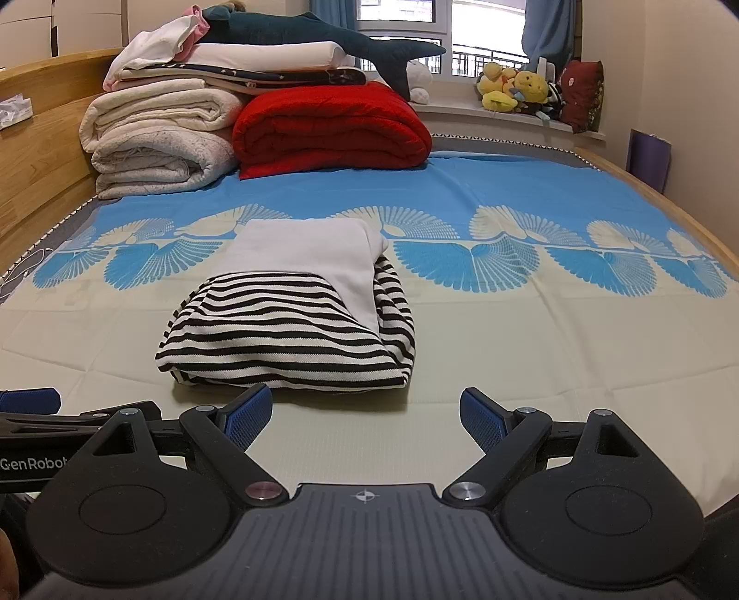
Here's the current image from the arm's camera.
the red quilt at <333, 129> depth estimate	33.3 inches
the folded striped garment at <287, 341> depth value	12.3 inches
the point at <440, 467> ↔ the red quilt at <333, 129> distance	33.9 inches
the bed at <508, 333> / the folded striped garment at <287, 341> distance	10.4 inches
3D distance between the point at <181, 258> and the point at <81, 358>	10.6 inches
